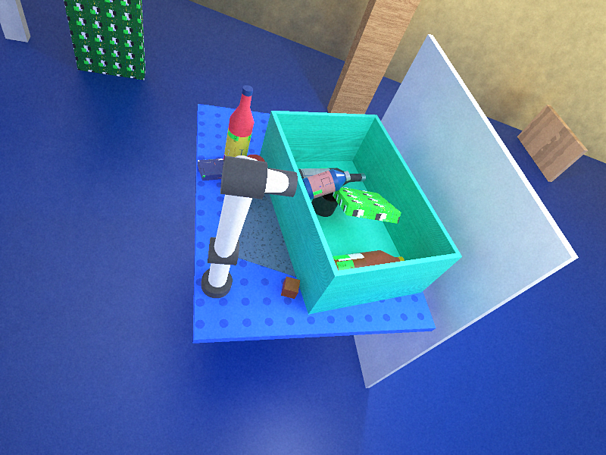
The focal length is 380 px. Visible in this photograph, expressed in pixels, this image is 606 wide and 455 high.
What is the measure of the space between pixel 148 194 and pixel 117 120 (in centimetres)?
60.2

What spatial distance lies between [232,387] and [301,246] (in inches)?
32.71

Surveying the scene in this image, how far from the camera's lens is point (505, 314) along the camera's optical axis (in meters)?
2.190

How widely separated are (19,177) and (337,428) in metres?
1.897

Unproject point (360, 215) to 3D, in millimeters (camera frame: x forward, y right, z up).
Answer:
(1028, 157, 32)

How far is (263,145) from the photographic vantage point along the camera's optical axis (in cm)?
128.3

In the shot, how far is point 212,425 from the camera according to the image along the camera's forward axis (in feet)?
4.738

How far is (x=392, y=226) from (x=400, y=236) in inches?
2.11

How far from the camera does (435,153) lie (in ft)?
4.251

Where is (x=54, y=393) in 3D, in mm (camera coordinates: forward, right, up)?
(1366, -906, -603)

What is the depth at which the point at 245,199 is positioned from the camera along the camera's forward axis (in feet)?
2.052

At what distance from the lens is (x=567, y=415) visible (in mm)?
1908

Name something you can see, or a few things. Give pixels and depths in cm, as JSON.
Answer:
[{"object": "block", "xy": [290, 287], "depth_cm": 103.8}, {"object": "box", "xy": [210, 169], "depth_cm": 123.4}, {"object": "bottle", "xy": [240, 127], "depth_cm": 115.0}]

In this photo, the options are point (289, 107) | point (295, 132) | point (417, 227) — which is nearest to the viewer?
point (417, 227)

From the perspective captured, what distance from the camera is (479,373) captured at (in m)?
1.909

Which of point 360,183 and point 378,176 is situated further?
point 360,183

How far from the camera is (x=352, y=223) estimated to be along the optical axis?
1.299m

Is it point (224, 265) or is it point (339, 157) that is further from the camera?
point (339, 157)
